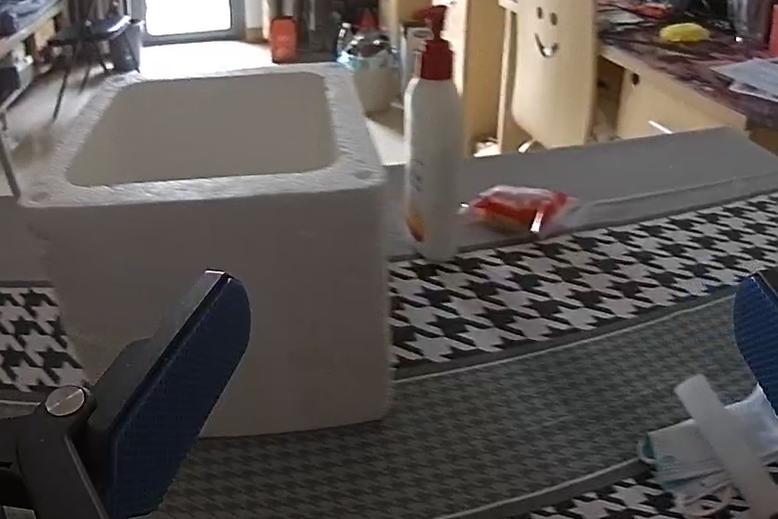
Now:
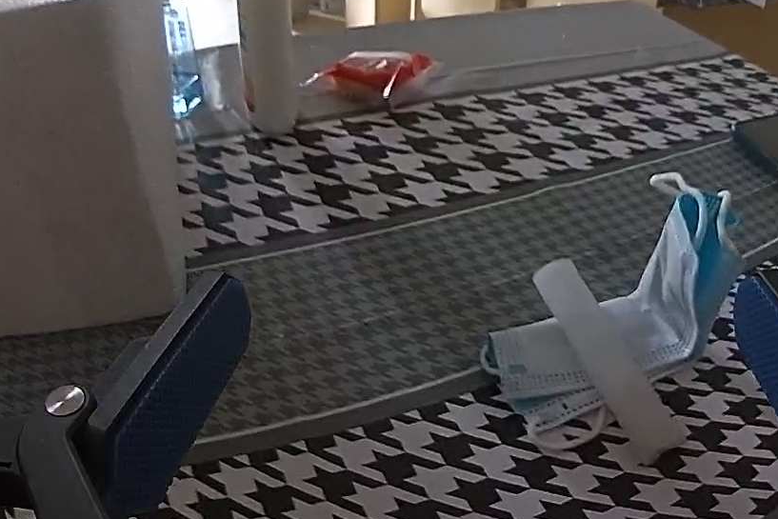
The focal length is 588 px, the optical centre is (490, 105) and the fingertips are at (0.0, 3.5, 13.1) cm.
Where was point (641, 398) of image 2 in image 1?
[757, 477]
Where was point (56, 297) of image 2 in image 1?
[280, 409]
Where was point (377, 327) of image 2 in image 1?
[555, 429]
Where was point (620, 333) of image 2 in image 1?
[740, 430]
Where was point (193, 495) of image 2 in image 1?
out of view
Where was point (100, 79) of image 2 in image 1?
[366, 248]
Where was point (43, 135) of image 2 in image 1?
[305, 289]
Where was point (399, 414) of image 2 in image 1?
[579, 495]
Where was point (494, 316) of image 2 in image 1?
[644, 419]
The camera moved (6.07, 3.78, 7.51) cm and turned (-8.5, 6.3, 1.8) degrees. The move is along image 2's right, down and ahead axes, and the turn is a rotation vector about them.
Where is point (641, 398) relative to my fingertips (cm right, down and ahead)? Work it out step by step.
Match in image 1: (757, 477)
Lens distortion: too large to triangulate
Estimated depth ≈ 22.0 cm
Right of the camera ≈ 6.4 cm
Down from the camera ≈ 12.4 cm
Offset = (right, down, depth) - fingertips = (6.4, 12.4, 22.0) - (0.0, 3.5, 13.1) = (6.4, 8.9, 8.9) cm
Would closing now pinch that exact spot? no
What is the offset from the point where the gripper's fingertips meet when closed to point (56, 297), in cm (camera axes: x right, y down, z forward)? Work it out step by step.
Match in image 1: (280, 409)
Lens distortion: too large to triangulate
Estimated depth ≈ 20.5 cm
Right of the camera ≈ -19.9 cm
Down from the camera ≈ 8.8 cm
Offset = (right, down, depth) - fingertips = (-19.9, 8.8, 20.5) - (0.0, 3.5, 13.1) = (-19.9, 5.3, 7.4) cm
Would closing now pinch that exact spot? no
